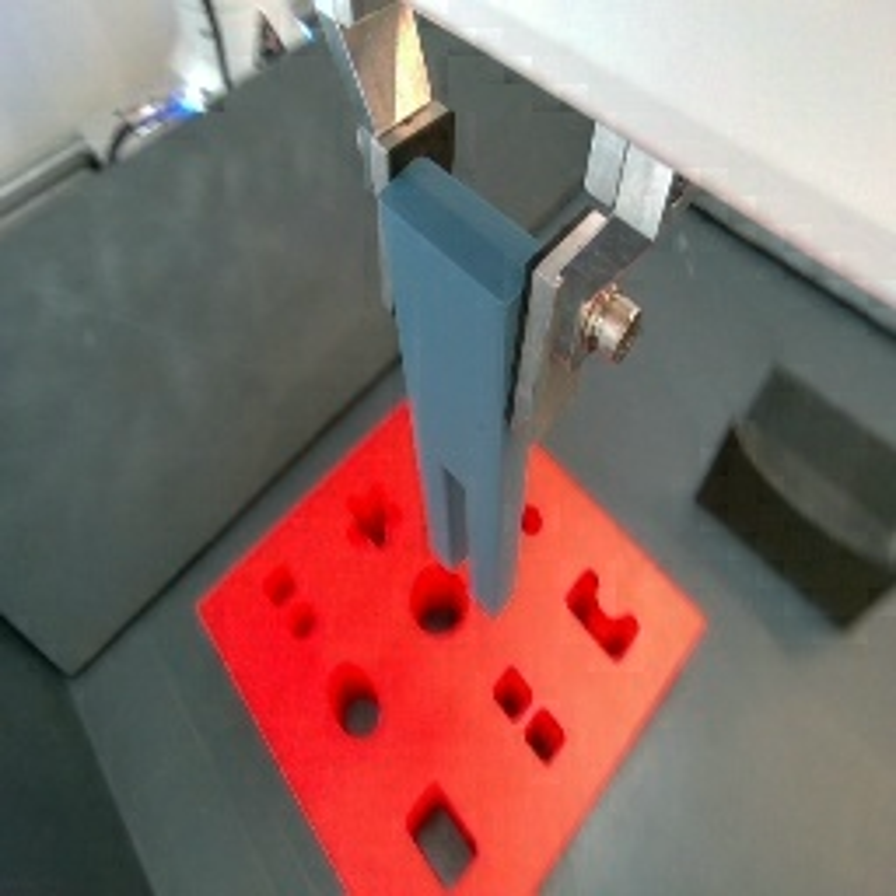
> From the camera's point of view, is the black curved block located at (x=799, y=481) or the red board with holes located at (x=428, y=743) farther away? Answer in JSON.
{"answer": "black curved block"}
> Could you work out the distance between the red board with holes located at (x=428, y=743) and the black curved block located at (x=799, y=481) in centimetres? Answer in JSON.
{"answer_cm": 32.3}
